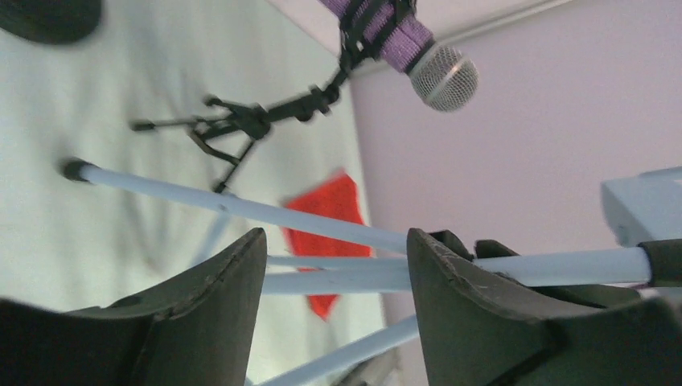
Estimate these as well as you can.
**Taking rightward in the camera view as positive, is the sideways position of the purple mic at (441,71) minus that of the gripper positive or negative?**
positive

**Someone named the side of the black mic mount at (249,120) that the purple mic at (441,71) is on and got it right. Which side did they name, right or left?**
right

